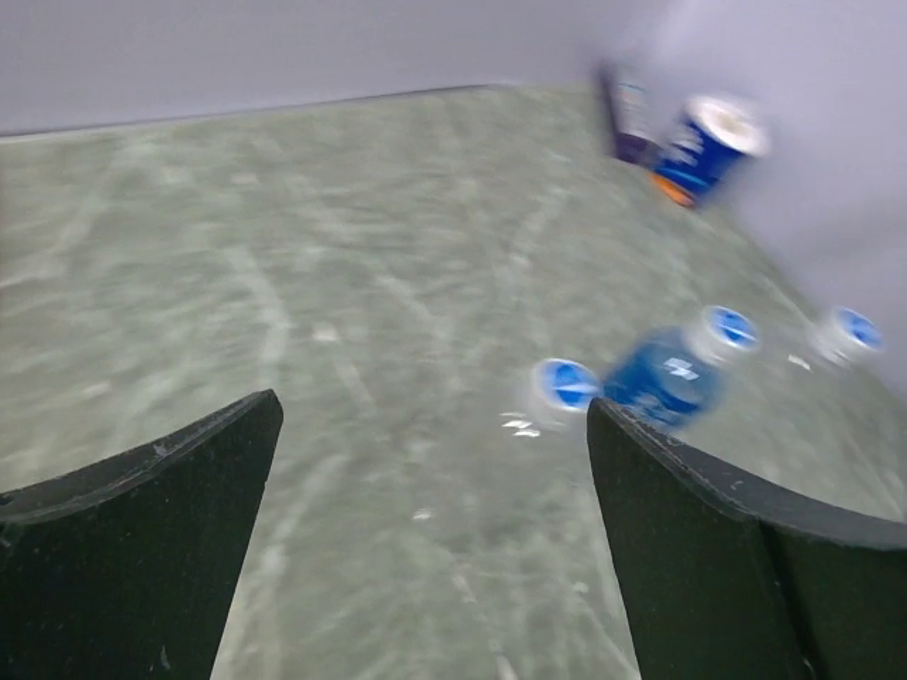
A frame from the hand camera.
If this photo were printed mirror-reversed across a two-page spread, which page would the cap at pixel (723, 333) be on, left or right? Left
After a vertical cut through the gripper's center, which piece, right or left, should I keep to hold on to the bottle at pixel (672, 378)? Right
